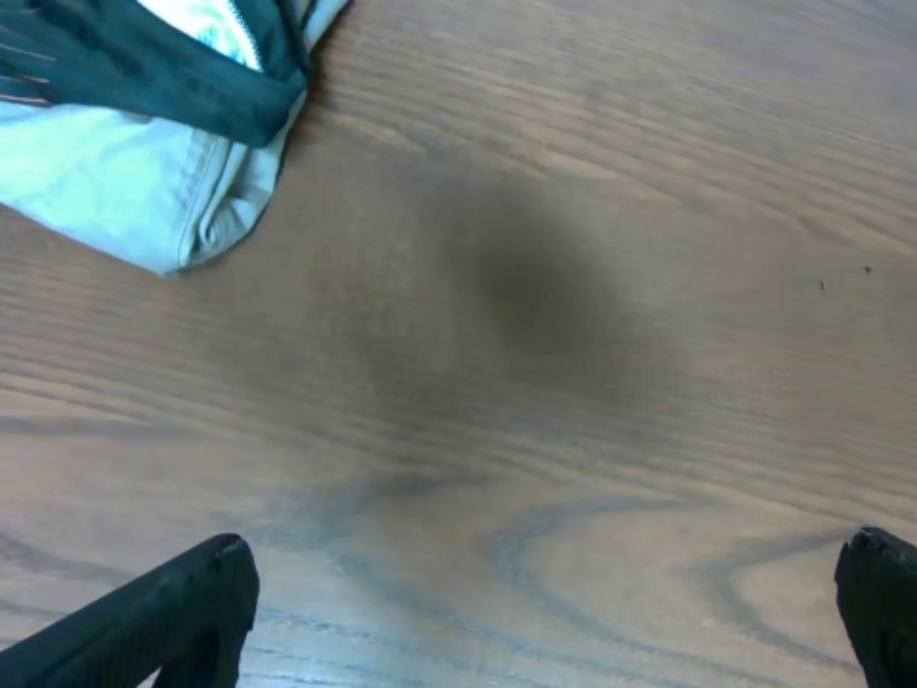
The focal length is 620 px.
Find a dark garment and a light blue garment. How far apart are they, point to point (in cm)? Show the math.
Dark garment: pixel (23, 50), depth ≈ 25.8 cm
Light blue garment: pixel (151, 190), depth ≈ 27.8 cm
Offset across the image ≈ 6.7 cm
Depth offset = 27.8 − 25.8 = 2.0 cm
Straight-line distance = √(offset across the image² + depth offset²) = √(6.7² + 2.0²) = 7.0 cm
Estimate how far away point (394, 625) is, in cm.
28.4
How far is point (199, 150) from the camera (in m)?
0.288
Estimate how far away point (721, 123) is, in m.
0.416
